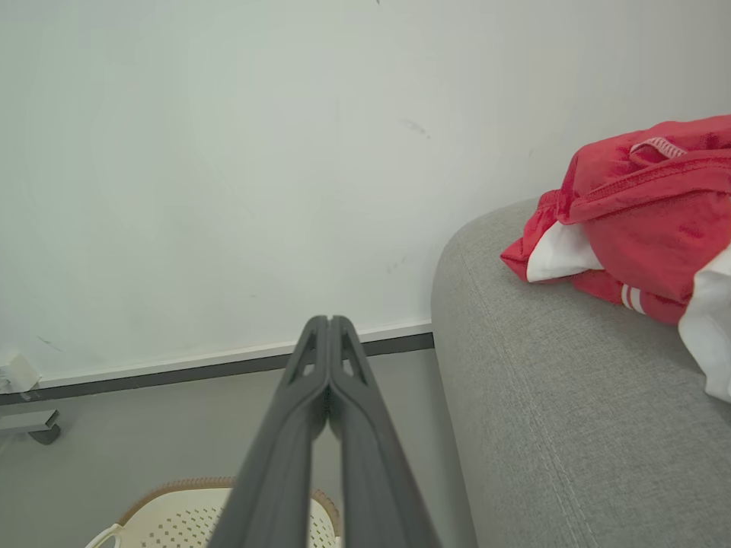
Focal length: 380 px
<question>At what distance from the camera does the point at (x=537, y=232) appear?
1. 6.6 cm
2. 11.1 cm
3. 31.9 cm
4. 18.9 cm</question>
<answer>3</answer>
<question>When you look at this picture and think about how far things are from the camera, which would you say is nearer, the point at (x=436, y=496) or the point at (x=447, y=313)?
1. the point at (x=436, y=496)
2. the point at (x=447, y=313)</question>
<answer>2</answer>
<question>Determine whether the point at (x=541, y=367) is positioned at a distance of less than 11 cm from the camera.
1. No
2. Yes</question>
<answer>1</answer>
